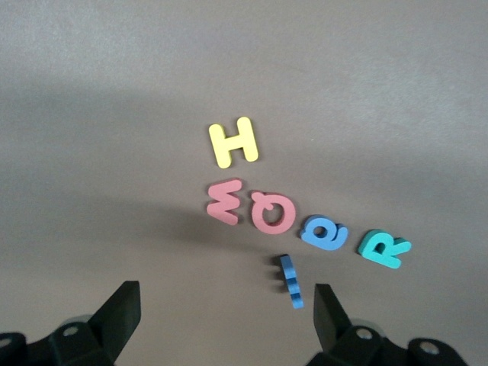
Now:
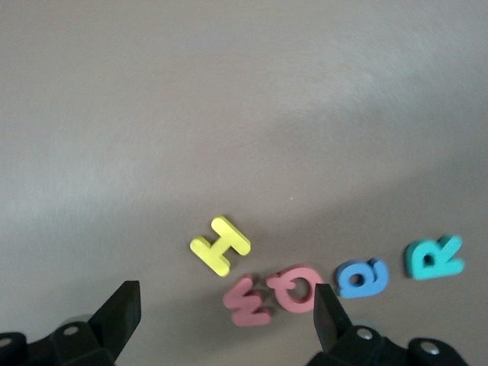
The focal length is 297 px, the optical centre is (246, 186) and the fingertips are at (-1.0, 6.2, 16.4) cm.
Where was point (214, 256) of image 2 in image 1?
[224, 148]
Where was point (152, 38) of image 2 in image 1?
out of view
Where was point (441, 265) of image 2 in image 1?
[385, 256]
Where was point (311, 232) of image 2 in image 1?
[309, 175]
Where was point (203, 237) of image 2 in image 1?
[223, 127]
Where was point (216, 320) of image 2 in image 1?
[193, 200]
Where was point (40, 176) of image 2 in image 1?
out of view
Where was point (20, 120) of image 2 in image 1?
out of view
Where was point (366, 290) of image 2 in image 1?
[322, 243]
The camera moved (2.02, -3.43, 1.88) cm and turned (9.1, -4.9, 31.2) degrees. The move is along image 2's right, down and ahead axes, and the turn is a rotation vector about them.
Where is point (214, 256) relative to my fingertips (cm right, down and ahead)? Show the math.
Same point in image 1: (224, 148)
Lens distortion: small
Corrected for the turn = (224, 148) rotated by (-9.1, 4.9, -31.2) degrees = (244, 203)
Parallax in y = 203 - 256 = -53 px
Pixels from centre = 203 - 186 = 17 px
Depth = (focal length · move down - pixels from centre · move ahead) / parallax = (297 · (-3.43) - 17 · 1.88) / (-53) = (-1018.71 - 31.96) / (-53) = -1050.67 / (-53) = 19.8 cm
Right of the camera = (x - centre x) · depth / focal length = (214 - 246) · 19.8 / 297 = -2.1 cm
Down from the camera = (y - centre y) · depth / focal length = (256 - 186) · 19.8 / 297 = 4.7 cm
From the fingertips = (right, down, depth) - fingertips = (-2.1, 4.7, 19.8) - (-1.0, 6.2, 16.4) = (-1.1, -1.5, 3.4) cm
Is that point where the fingertips would close? no
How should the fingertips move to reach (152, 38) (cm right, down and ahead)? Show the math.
Same point in image 1: out of view, so can't triangulate
Depth ≈ 18.8 cm
Right of the camera = (x - centre x) · depth / focal length = (152 - 246) · 18.8 / 297 = -6.0 cm
Down from the camera = (y - centre y) · depth / focal length = (38 - 186) · 18.8 / 297 = -9.4 cm
From the fingertips = (right, down, depth) - fingertips = (-6.0, -9.4, 18.8) - (-1.0, 6.2, 16.4) = (-5.0, -15.6, 2.4) cm
Is that point where the fingertips would close? no
